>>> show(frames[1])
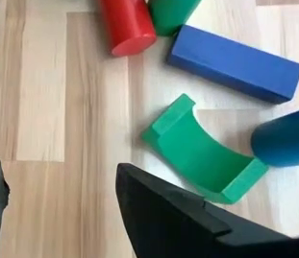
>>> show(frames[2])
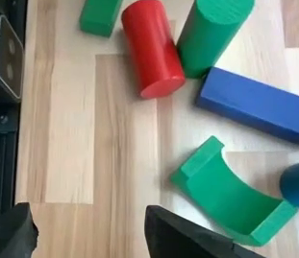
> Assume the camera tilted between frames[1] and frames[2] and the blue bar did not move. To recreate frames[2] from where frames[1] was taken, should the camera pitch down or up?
Up
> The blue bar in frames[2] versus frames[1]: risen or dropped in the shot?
Dropped
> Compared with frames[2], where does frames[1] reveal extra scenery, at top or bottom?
Bottom
